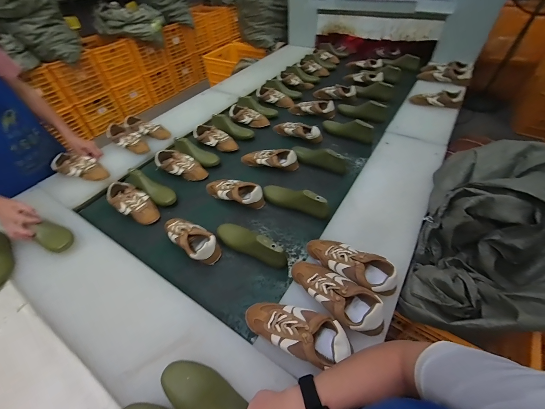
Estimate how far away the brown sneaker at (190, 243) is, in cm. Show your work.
Edges: (165, 223), (220, 257)
Physical span parallel to the image plane ≈ 20.5 cm
Apparent span = √((220 - 165)² + (257 - 223)²) = 65 px
Focal length ≈ 250 px
Depth = focal length · physical span / apparent span = 250 · 20.5 / 65 = 78.8 cm
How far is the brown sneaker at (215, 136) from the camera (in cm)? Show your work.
Edges: (194, 129), (239, 148)
Physical span parallel to the image plane ≈ 22.9 cm
Apparent span = √((239 - 194)² + (148 - 129)²) = 49 px
Depth = focal length · physical span / apparent span = 250 · 22.9 / 49 = 116.8 cm
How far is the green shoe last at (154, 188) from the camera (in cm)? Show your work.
Edges: (128, 173), (176, 202)
Physical span parallel to the image plane ≈ 21.5 cm
Apparent span = √((176 - 128)² + (202 - 173)²) = 56 px
Depth = focal length · physical span / apparent span = 250 · 21.5 / 56 = 96.0 cm
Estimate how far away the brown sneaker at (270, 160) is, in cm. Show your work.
Edges: (241, 157), (298, 161)
Physical span parallel to the image plane ≈ 23.8 cm
Apparent span = √((298 - 241)² + (161 - 157)²) = 57 px
Depth = focal length · physical span / apparent span = 250 · 23.8 / 57 = 104.4 cm
